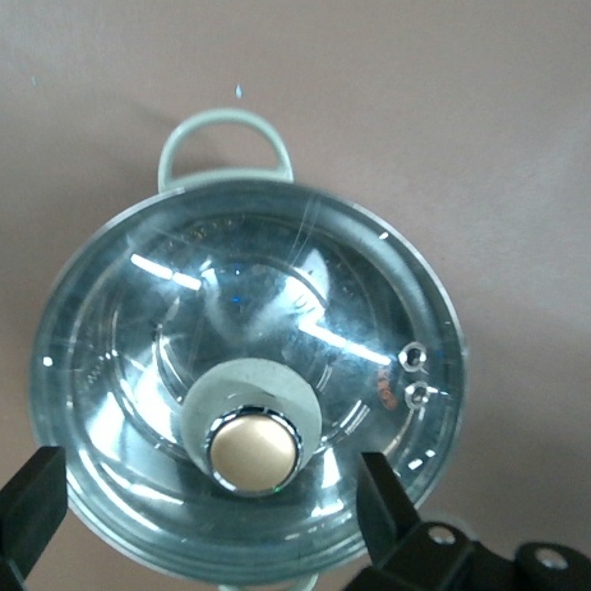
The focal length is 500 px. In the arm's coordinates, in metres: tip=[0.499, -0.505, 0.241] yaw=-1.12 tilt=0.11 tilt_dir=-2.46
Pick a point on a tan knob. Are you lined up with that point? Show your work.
Tan knob: pixel (254, 451)
Spot straight below the gripper: (217, 400)
Error right in the picture: about 0.015 m
Error up in the picture: about -0.019 m
Picture right, in the arm's axes = (cos(yaw), sin(yaw)) = (cos(-1.12), sin(-1.12)) = (0.436, -0.900)
Picture up, in the arm's axes = (-sin(yaw), cos(yaw)) = (0.900, 0.436)
Move = error right * picture right + error up * picture up = 0.015 * (0.436, -0.900) + (-0.019) * (0.900, 0.436) = (-0.011, -0.022) m
Goal = tip + move = (0.499, -0.505) + (-0.011, -0.022) = (0.488, -0.527) m
Length of the move = sqrt((-0.011)^2 + (-0.022)^2) = 0.025 m
Lined up (within 0.02 m)? 0.025 >= 0.02, so no
